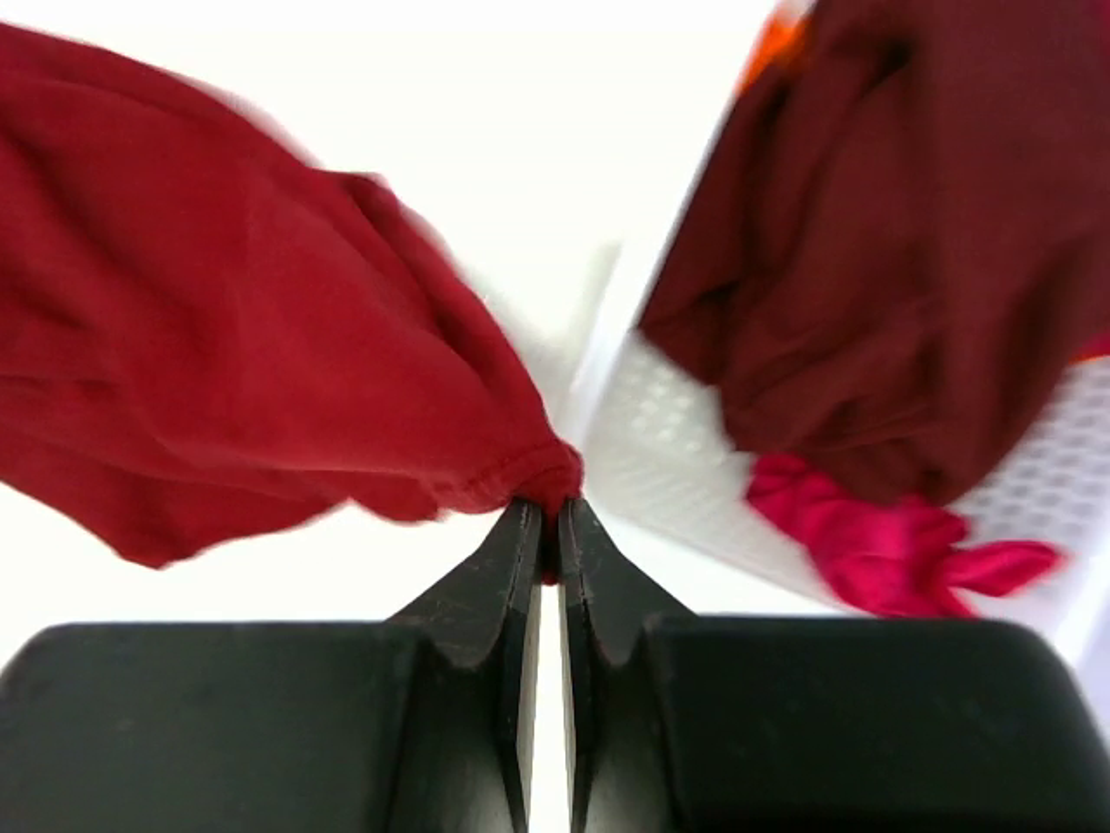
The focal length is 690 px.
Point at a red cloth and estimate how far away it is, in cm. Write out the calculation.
Location: (892, 559)
Endpoints: (756, 510), (1008, 593)
Size in the image = sqrt((1008 - 756)^2 + (593 - 510)^2) = 265 px
Physical size ≈ 12.0 cm
Depth = focal length * physical size / size in the image = 690 * 12.0 / 265 = 31.2 cm
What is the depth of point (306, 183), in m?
0.225
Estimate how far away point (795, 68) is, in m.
0.259
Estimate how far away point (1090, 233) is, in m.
0.242
